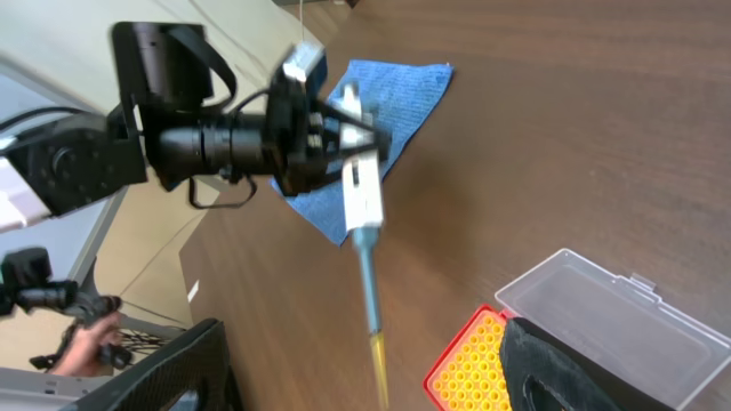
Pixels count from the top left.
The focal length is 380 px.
From where the camera sits, does the point at [464, 81] lie nearer than the point at [530, 217]? -> no
How far is the point at [602, 274] from where the picture was taken, in inches? -> approx. 11.7 inches
How far back is the point at [448, 38] relative to the point at [420, 335], as seen by the camera, in inches? -> approx. 8.0 inches
What's the depth of the point at [711, 119] in this frame, in inches? -> approx. 11.9 inches
From where this photo was taken, how far away is the point at [257, 167], in inches? -> approx. 12.6 inches
distance from the point at [464, 81] to the point at [448, 38], in inches? -> approx. 4.6 inches
